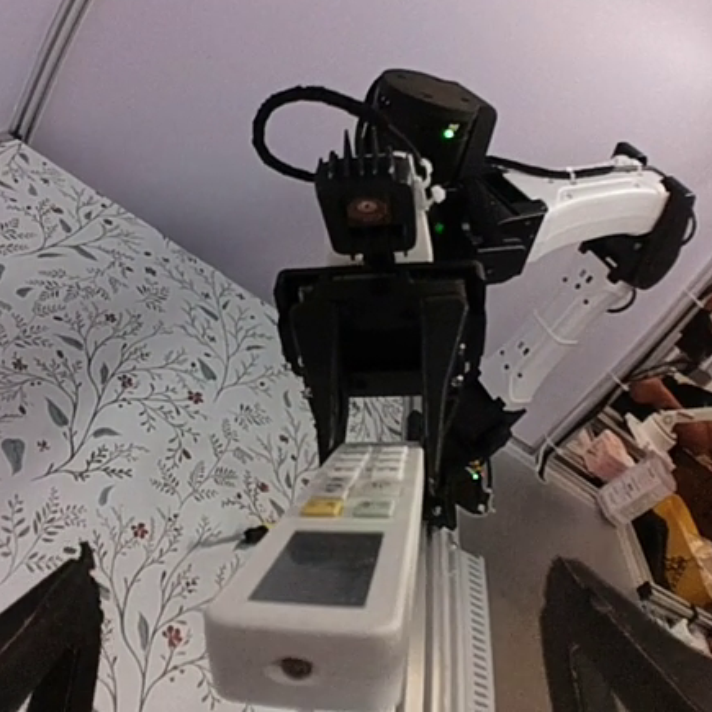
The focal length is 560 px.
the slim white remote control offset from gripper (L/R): Left by 0.2 centimetres
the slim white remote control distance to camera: 8.1 centimetres
